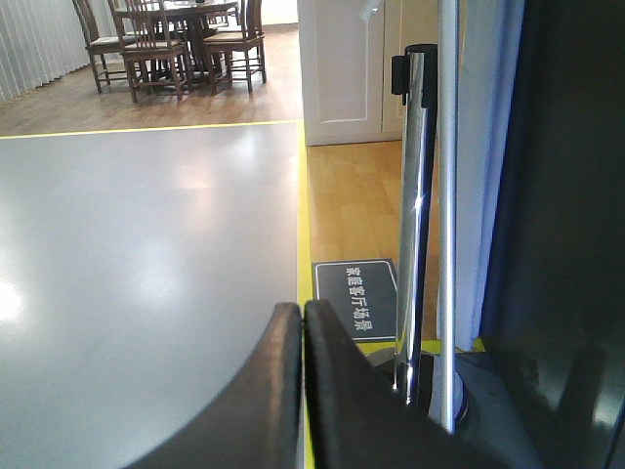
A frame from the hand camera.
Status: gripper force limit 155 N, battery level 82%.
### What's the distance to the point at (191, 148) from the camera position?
9.5 ft

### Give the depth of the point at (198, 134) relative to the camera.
10.2 ft

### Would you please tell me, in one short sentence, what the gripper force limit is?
The gripper force limit is 155 N.

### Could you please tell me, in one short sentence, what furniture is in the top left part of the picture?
There is a table with chairs around it.

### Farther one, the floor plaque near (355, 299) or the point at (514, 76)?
The floor plaque near (355, 299)

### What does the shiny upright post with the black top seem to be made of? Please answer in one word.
Metal

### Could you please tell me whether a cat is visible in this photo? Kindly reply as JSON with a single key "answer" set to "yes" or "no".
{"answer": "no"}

